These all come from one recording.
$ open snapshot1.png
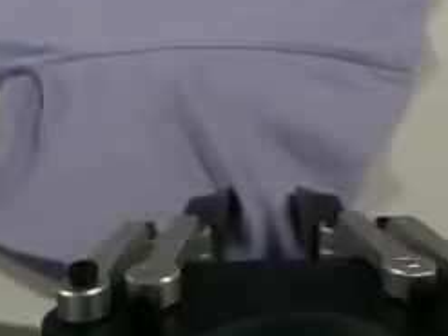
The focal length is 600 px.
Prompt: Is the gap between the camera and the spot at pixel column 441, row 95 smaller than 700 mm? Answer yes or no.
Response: yes

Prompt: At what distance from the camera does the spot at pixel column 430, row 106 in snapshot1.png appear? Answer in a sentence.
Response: That's 276 mm.

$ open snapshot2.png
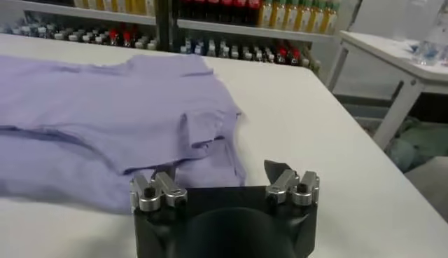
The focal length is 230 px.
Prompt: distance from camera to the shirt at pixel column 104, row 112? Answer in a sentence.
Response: It's 321 mm away.

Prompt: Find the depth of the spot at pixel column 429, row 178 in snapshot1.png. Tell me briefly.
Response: About 246 mm from the camera.

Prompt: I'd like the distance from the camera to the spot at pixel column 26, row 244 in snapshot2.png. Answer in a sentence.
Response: It's 177 mm away.

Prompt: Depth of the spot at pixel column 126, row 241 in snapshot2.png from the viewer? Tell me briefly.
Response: About 187 mm.

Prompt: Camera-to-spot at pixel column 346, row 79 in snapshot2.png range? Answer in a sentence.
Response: That's 2170 mm.

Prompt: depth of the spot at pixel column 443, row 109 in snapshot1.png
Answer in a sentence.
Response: It's about 274 mm away.

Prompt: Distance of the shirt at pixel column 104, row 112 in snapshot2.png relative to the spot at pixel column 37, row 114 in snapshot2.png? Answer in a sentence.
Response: My estimate is 81 mm.

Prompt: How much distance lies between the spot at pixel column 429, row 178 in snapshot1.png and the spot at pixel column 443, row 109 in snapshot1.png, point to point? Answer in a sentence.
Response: I'd say 46 mm.

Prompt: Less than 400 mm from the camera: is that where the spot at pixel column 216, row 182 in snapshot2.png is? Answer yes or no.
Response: yes

